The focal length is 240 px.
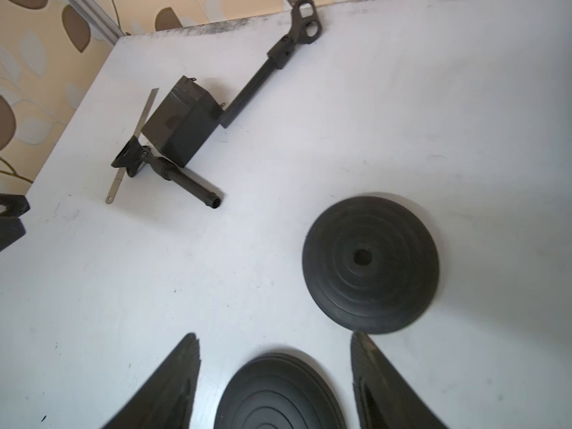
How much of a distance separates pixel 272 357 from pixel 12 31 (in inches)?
30.16

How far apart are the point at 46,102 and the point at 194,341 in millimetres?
742

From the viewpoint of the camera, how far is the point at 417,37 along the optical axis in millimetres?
286

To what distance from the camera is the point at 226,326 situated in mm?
246

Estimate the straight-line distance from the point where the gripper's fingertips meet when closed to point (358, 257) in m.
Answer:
0.135

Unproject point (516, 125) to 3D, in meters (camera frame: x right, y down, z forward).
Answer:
(0.199, -0.072, 0.221)

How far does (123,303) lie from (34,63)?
580mm

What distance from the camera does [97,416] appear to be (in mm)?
260

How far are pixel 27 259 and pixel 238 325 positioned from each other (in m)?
0.445

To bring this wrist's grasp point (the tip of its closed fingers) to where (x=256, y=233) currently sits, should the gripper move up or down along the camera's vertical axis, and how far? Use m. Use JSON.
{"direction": "up", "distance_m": 0.029}

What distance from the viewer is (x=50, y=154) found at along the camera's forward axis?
0.497 m

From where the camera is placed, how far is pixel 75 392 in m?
0.280

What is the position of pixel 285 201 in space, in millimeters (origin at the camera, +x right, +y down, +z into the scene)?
(-2, -14, 271)

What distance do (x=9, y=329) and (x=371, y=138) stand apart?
0.594 meters

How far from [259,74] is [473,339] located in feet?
1.151

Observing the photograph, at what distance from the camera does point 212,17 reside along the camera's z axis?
1.452ft

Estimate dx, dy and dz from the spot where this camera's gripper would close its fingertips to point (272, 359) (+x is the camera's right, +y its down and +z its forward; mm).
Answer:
(-7, 68, 114)

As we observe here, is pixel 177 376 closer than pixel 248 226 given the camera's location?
Yes

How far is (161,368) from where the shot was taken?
0.073m

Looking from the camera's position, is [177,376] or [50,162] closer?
[177,376]

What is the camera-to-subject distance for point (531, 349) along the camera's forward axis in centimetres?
17.5

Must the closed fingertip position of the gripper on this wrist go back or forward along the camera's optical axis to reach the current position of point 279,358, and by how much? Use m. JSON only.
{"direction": "forward", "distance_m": 0.115}

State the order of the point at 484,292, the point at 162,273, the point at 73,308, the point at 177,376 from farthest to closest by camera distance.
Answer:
the point at 73,308
the point at 162,273
the point at 484,292
the point at 177,376

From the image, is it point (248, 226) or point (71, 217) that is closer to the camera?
point (248, 226)

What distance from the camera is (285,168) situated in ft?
0.935

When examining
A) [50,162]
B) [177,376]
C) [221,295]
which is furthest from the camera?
[50,162]

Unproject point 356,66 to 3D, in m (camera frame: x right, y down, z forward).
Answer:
(0.086, -0.171, 0.301)
